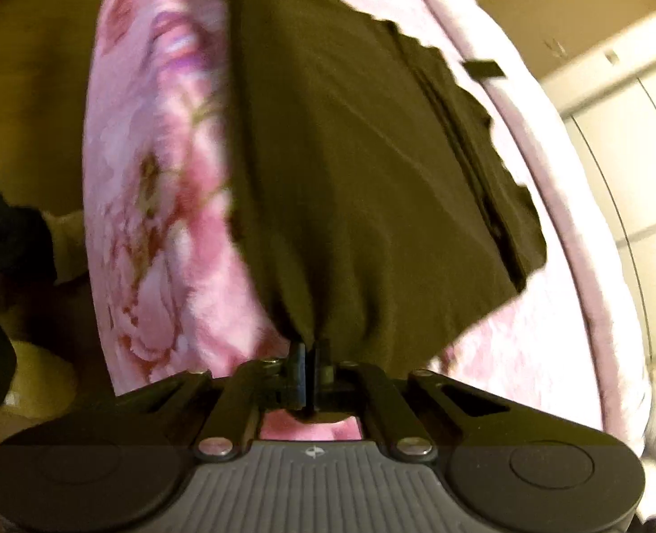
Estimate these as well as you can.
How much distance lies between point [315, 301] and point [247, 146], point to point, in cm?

9.0 centimeters.

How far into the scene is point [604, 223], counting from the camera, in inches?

33.5 inches.

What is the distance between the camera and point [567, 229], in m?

0.753 meters.

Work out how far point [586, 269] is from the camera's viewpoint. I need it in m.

0.724 meters.

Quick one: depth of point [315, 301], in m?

0.149 meters.

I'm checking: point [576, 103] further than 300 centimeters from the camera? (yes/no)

No.

